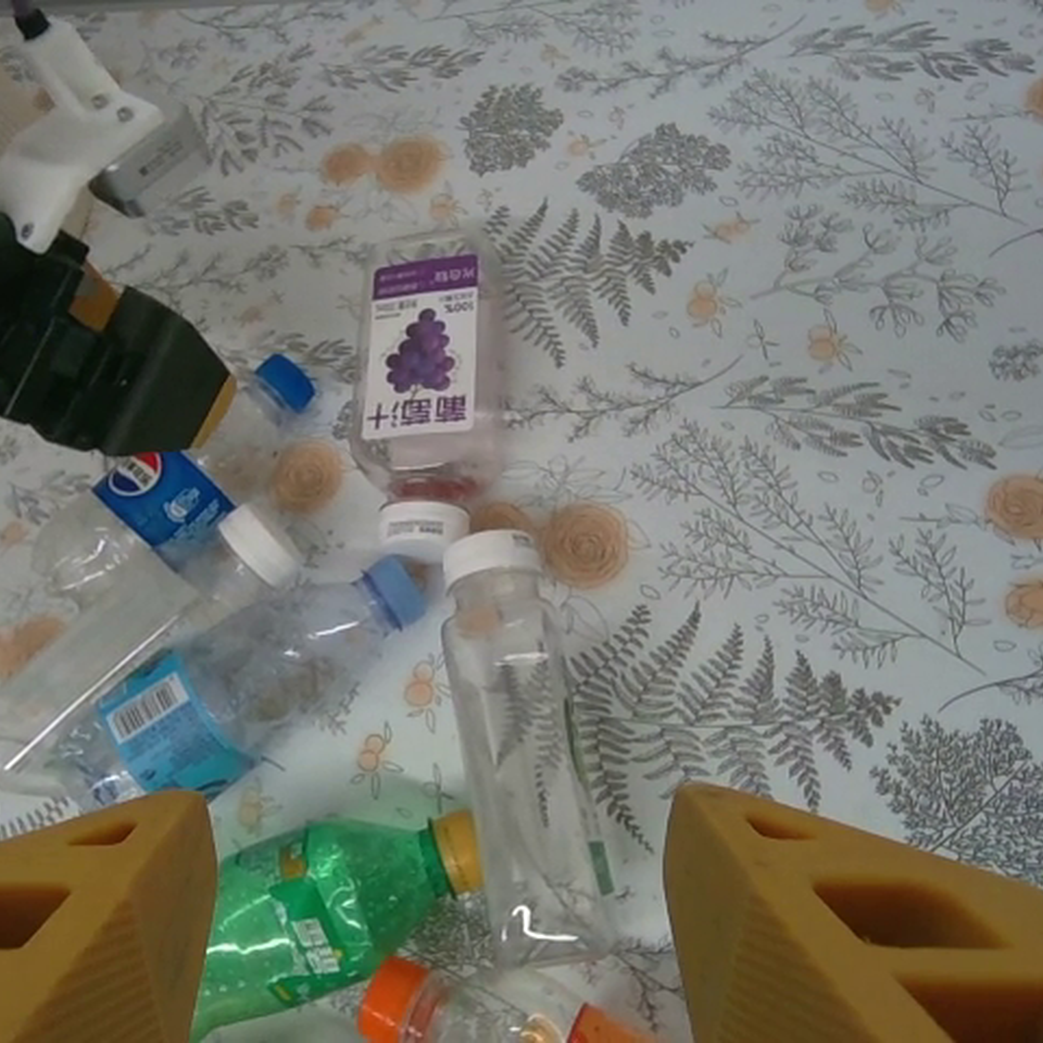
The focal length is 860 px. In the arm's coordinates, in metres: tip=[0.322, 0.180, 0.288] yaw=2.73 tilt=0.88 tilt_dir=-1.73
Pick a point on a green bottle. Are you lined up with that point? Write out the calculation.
Green bottle: at (318, 900)
Going straight down, the gripper lands at: (643, 853)
Gap right in the picture ≈ -0.113 m
Gap up in the picture ≈ -0.016 m
Picture right, in the arm's axes = (cos(yaw), sin(yaw)) = (cos(2.73), sin(2.73)) = (-0.916, 0.400)
Picture up, in the arm's axes = (-sin(yaw), cos(yaw)) = (-0.400, -0.916)
Move = gap right · picture right + gap up · picture up = -0.113 · (-0.916, 0.400) + (-0.016) · (-0.400, -0.916) = (0.110, -0.031) m
Target = tip + move = (0.322, 0.180) + (0.110, -0.031) = (0.432, 0.149) m
Distance to move = √(0.110² + (-0.031)²) = 0.114 m
Lined up (within 0.02 m)? 0.114 ≥ 0.02, so no
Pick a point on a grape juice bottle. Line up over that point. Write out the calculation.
Grape juice bottle: at (424, 433)
Going straight down, the gripper lands at: (643, 853)
Gap right in the picture ≈ -0.073 m
Gap up in the picture ≈ 0.173 m
Picture right, in the arm's axes = (cos(yaw), sin(yaw)) = (cos(2.73), sin(2.73)) = (-0.916, 0.400)
Picture up, in the arm's axes = (-sin(yaw), cos(yaw)) = (-0.400, -0.916)
Move = gap right · picture right + gap up · picture up = -0.073 · (-0.916, 0.400) + 0.173 · (-0.400, -0.916) = (-0.002, -0.188) m
Target = tip + move = (0.322, 0.180) + (-0.002, -0.188) = (0.320, -0.008) m
Distance to move = √((-0.002)² + (-0.188)²) = 0.188 m
Lined up before the move (within 0.02 m)? 0.188 ≥ 0.02, so no
